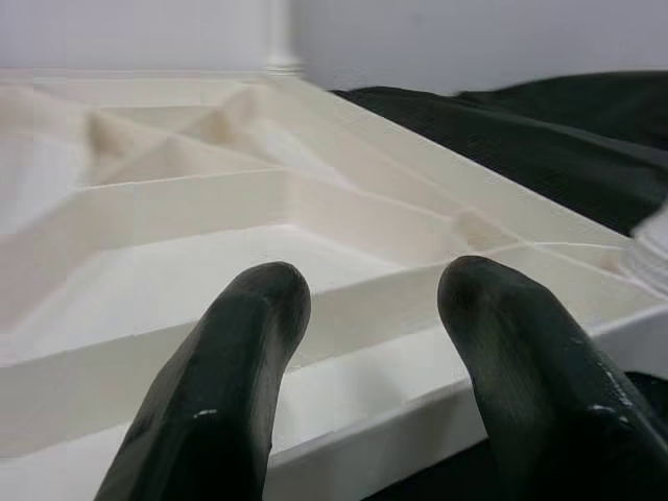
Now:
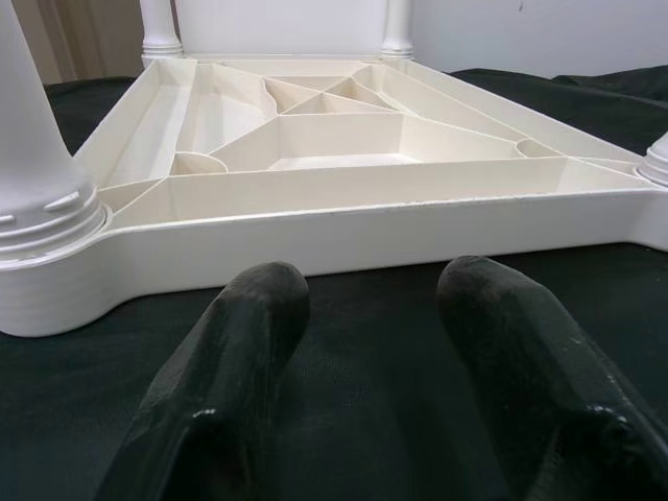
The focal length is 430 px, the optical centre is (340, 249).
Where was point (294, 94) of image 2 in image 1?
[132, 138]
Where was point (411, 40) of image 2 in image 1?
[302, 52]
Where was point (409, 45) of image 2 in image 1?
[300, 59]
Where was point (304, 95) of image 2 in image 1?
[144, 141]
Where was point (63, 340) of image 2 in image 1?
out of view
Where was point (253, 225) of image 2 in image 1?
out of view
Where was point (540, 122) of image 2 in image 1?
[471, 176]
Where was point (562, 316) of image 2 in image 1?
on the gripper
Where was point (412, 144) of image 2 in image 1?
[304, 215]
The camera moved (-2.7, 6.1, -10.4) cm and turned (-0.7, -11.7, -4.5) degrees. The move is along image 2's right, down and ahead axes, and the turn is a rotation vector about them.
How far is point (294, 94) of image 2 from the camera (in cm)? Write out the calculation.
Same point in image 1: (132, 138)
Lens distortion: small
With the camera's turn undone = (132, 138) rotated by (0.7, 11.7, 4.5) degrees = (240, 129)
Parallax in x = 240 - 294 = -54 px
Pixels from centre = 240 - 340 = -100 px
Depth = (focal length * move right - pixels from centre * move ahead) / parallax = (430 * (-2.7) - (-100) * (-10.4)) / (-54) = (-1161 - 1040) / (-54) = -2201 / (-54) = 40.8 cm
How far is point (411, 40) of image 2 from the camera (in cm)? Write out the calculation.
Same point in image 1: (302, 52)
Lens distortion: small
With the camera's turn undone = (302, 52) rotated by (0.7, 11.7, 4.5) degrees = (406, 45)
Parallax in x = 406 - 411 = -5 px, too small to triangulate
Estimated depth ~ 64.8 cm
